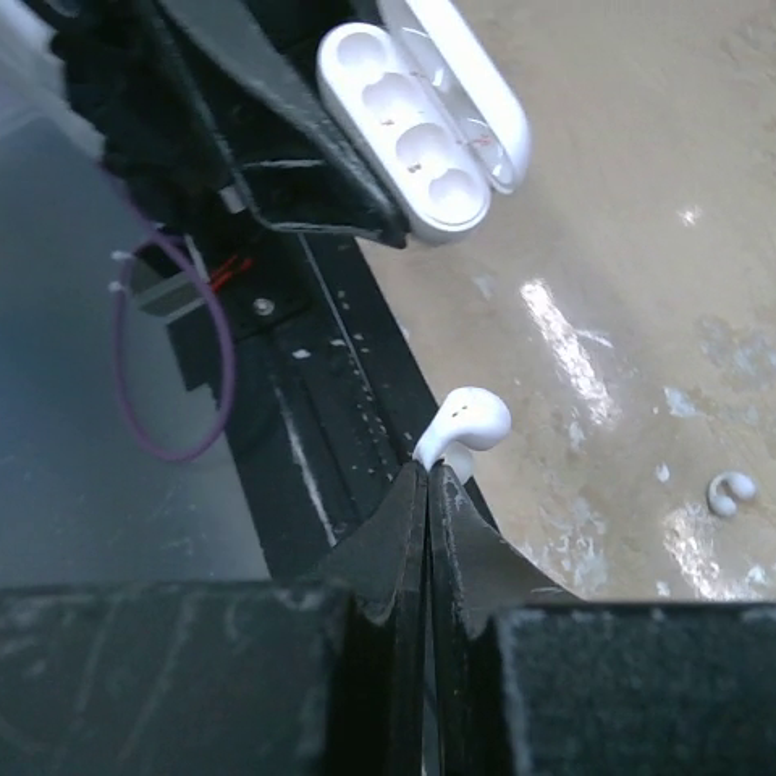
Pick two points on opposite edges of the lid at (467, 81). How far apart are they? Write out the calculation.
Actual size ≈ 1.6 cm
Edges: (442, 98), (491, 65)
Size in pixels = √((491 - 442)² + (98 - 65)²) = 59 px
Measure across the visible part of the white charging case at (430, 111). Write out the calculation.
Actual size ≈ 4.1 cm
Edges: (366, 155), (496, 67)
Size in pixels = √((496 - 366)² + (155 - 67)²) = 157 px
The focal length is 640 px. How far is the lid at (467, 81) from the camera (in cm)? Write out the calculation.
Depth = focal length · actual size / size in pixels = 640 · 1.6 / 59 = 17.4 cm
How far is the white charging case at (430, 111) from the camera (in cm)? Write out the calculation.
Depth = focal length · actual size / size in pixels = 640 · 4.1 / 157 = 16.7 cm
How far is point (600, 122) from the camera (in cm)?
49.3
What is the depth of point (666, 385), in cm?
41.4
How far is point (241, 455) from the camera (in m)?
0.456
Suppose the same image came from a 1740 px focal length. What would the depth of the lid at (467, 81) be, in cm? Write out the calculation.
Depth = focal length · actual size / size in pixels = 1740 · 1.6 / 59 = 47.2 cm
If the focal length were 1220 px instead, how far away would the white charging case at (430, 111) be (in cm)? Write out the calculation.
Depth = focal length · actual size / size in pixels = 1220 · 4.1 / 157 = 31.9 cm
